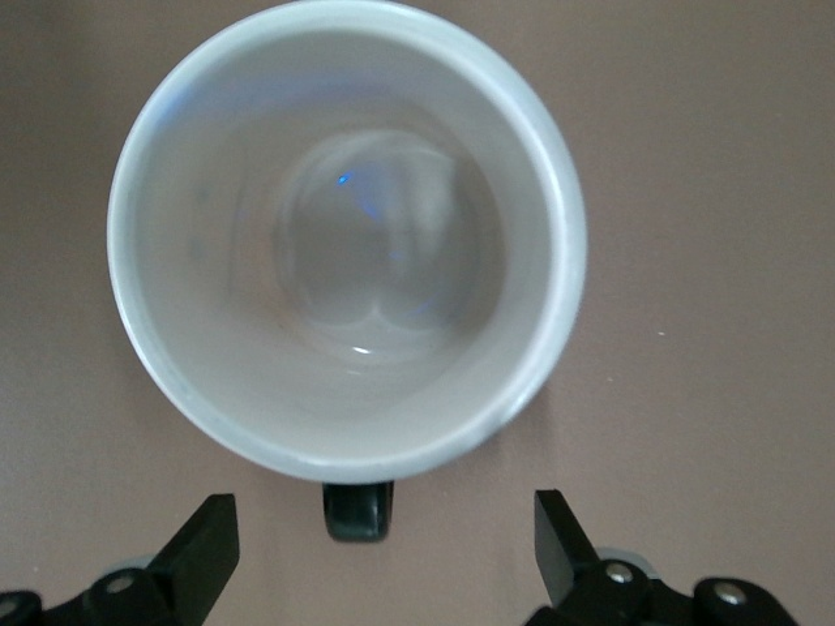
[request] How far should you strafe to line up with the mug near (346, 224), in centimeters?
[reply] Should be 1.6 centimeters to the left.
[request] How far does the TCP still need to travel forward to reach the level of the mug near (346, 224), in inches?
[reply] 1.2 inches or so.
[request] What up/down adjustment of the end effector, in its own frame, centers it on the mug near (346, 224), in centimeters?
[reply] You'd move 9.0 centimeters up.
